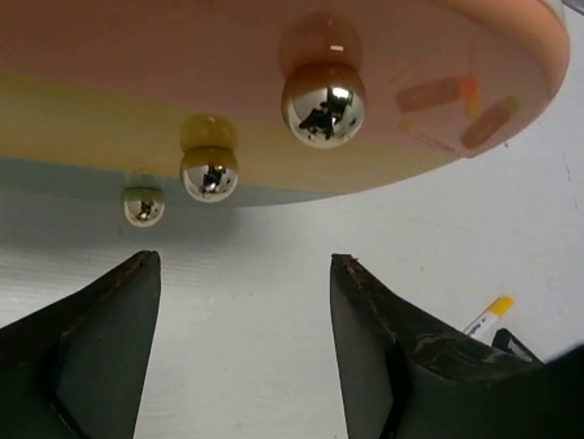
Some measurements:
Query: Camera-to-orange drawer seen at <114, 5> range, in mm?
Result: 103
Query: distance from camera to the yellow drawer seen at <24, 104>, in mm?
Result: 145
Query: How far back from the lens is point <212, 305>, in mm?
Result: 335
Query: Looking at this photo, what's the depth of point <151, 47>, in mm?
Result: 119
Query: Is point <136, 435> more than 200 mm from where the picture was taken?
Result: Yes
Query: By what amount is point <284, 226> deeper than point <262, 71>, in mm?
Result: 243
